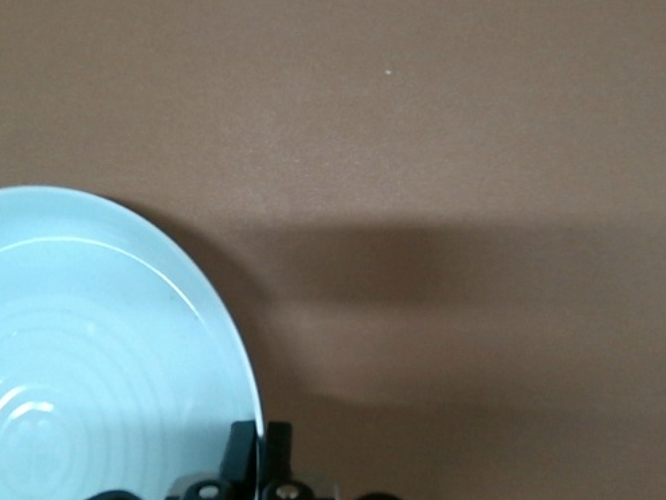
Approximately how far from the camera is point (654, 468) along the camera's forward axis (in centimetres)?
17.9

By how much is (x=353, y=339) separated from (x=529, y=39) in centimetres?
11.4

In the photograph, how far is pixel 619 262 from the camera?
0.17 metres

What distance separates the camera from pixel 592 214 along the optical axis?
0.17 meters

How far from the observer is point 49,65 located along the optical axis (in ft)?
0.60

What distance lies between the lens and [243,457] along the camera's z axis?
0.438ft

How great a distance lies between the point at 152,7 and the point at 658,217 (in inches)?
7.23

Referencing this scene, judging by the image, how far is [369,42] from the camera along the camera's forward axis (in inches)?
6.92

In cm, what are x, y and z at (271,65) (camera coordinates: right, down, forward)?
(-2.1, -6.3, 17.8)

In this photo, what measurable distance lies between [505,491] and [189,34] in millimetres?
194

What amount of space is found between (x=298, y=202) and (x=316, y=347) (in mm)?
51

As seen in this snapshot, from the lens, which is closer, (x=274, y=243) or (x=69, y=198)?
(x=69, y=198)

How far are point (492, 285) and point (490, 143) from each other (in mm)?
47

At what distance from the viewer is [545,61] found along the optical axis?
0.567ft

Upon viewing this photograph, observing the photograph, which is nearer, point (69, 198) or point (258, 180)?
point (69, 198)

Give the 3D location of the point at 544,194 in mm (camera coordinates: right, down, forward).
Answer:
(69, -18, 175)

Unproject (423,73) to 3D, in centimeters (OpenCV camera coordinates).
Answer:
(3.0, -5.8, 17.5)

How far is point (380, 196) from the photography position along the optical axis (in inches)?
7.04

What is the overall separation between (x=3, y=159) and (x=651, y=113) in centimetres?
22.5

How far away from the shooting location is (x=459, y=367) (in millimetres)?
181
